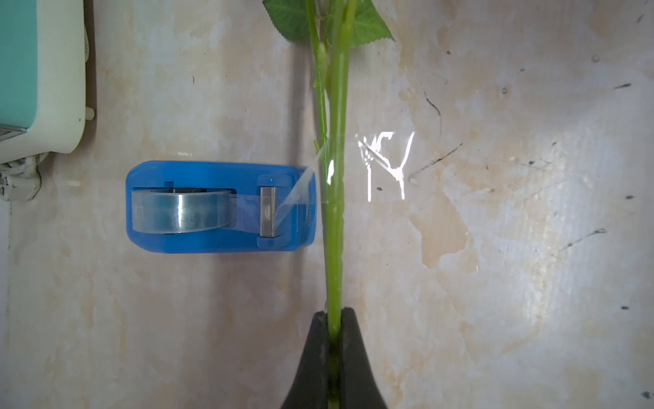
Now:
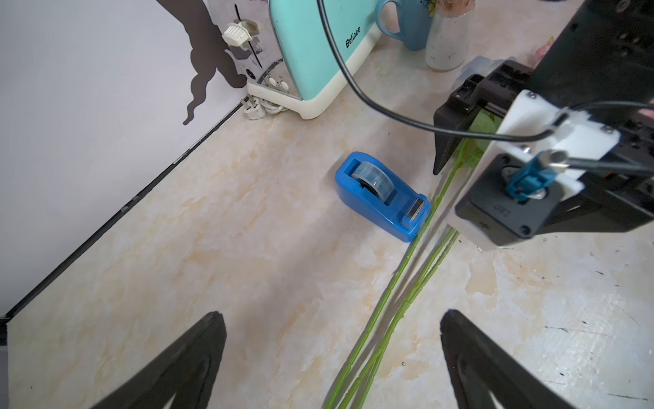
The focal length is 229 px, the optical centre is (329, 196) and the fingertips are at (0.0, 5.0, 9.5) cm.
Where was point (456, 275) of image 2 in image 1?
[400, 248]
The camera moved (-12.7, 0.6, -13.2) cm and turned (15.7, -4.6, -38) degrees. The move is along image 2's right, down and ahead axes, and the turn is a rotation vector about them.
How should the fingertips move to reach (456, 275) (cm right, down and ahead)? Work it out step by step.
Match in image 1: (400, 248)
Lens distortion: small
With the camera's turn undone = (400, 248) rotated by (-15.7, 4.6, 38) degrees = (353, 364)
Disparity in x = 353 - 456 = -103 px
Pixels from centre = 353 - 329 = 24 px
Depth = (focal length * move right - pixels from centre * move ahead) / disparity = (229 * (-12.7) - 24 * (-13.2)) / (-103) = (-2908.3 - (-316.8)) / (-103) = -2591.5 / (-103) = 25.2 cm
Right of the camera ~ 13.9 cm
Down from the camera ~ 8.1 cm
Offset = (right, down, depth) - fingertips = (13.9, 8.1, 25.2) - (0.0, 5.0, 9.5) = (13.9, 3.1, 15.7) cm
Between the fingers? no
